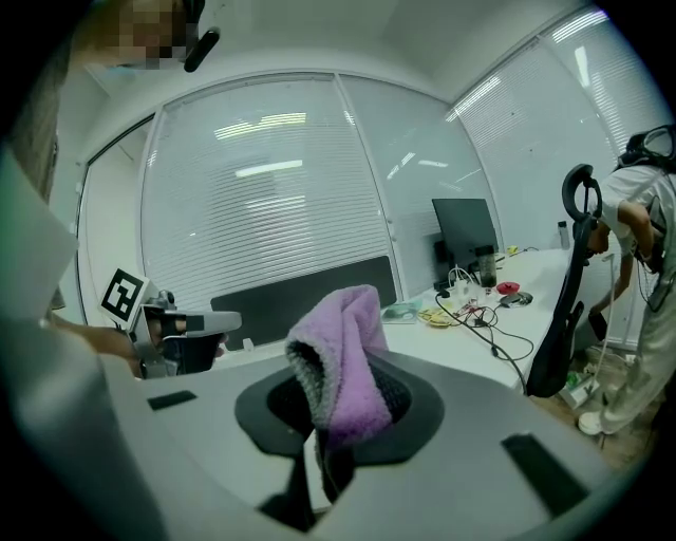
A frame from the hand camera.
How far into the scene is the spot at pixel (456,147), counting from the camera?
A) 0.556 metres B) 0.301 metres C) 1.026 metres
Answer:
C
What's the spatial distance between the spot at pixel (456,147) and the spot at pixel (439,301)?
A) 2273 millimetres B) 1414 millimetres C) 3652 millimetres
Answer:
B
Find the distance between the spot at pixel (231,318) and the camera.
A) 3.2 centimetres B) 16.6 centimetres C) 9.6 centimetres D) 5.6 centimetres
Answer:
B
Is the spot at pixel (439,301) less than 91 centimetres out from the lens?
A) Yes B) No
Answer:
A
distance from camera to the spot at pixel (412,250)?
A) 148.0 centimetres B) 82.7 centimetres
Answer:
B
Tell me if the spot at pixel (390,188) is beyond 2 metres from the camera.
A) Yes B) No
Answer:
B
